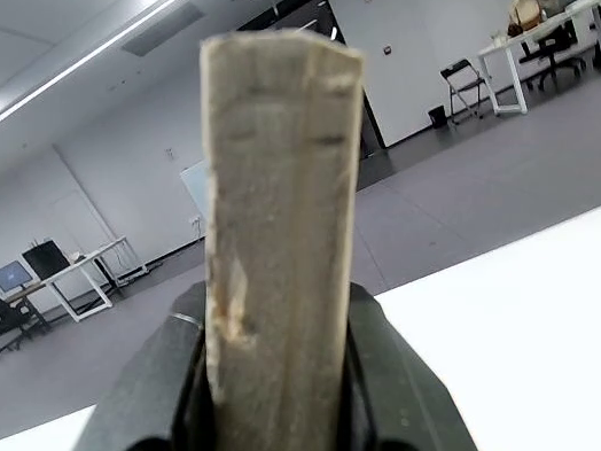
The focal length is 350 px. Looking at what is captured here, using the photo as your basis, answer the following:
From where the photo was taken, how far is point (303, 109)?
6.0cm

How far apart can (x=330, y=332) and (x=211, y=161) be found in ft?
0.120

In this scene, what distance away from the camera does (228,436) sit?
0.057 m

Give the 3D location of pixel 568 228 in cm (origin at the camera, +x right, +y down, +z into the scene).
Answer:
(27.7, 0.5, 37.9)

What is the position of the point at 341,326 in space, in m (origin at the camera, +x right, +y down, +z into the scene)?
(0.007, 0.018, 0.061)

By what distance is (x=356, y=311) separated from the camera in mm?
72

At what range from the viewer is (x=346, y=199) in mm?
64

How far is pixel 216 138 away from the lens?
0.201ft

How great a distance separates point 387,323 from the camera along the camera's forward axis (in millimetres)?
72

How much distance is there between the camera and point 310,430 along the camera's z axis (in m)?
0.057

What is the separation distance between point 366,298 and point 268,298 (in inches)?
1.10

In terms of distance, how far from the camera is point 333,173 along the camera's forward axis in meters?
0.062

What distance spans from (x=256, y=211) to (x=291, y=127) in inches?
0.59

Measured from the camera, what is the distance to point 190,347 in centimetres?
6.0

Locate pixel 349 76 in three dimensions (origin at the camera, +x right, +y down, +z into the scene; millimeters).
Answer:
(8, -25, 64)

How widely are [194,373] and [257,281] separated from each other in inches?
0.74

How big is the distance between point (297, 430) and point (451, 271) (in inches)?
15.09

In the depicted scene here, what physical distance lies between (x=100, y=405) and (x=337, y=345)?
0.139ft
